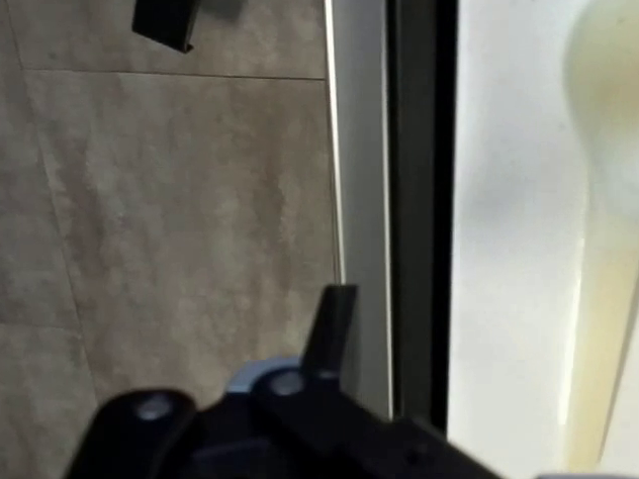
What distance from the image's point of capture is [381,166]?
0.245m

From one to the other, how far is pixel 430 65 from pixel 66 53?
3.363ft

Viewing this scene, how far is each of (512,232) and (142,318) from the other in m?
1.218

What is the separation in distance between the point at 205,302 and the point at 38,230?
29.6cm

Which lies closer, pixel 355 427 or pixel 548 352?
pixel 355 427

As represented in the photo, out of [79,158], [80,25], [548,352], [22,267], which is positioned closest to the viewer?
[548,352]

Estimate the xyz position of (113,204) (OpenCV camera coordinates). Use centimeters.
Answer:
(-32.7, -5.6, 125.0)

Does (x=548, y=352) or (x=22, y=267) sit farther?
(x=22, y=267)

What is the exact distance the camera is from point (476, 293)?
0.652ft

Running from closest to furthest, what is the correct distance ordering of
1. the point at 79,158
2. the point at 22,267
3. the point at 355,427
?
the point at 355,427
the point at 79,158
the point at 22,267

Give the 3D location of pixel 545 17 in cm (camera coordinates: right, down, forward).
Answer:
(5.1, -5.0, 16.2)

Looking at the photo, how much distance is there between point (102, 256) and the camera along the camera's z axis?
130.1cm

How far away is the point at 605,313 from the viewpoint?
192 mm

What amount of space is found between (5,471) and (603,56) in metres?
1.678

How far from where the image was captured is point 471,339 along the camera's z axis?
0.206 meters

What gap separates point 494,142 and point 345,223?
0.088 metres

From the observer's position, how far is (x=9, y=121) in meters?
1.222

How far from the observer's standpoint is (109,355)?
139.9 cm

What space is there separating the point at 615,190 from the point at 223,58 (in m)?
0.974

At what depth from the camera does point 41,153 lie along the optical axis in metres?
1.234

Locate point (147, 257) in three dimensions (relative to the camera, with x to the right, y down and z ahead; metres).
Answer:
(-0.282, 0.030, 1.282)

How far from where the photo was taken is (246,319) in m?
1.297
